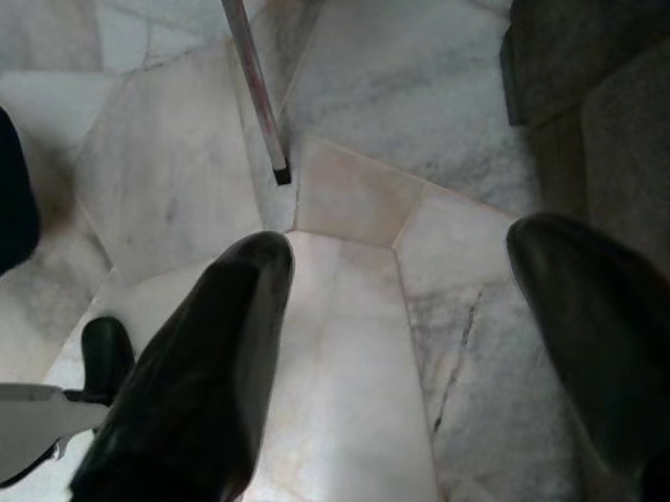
[request] What's the camera depth reading for the rail leg @ (257, 94) (cm)?
[reply] 49.8 cm
[request] What is the range offset of the marble floor @ (345, 263) behind point (594, 68) (cm)?
[reply] 22.7 cm
[request] I want to know how far point (119, 300) is from the camera. [cm]
[reply] 64.5 cm
[request] Hey, which is nearer the camera, point (387, 91) or point (541, 276)?
[reply] Point (541, 276)
[request] Depth reading at point (370, 105) (cm)?
[reply] 64.9 cm
[request] How far away from the viewer does point (621, 184) sit (cm)?
[reply] 36.6 cm
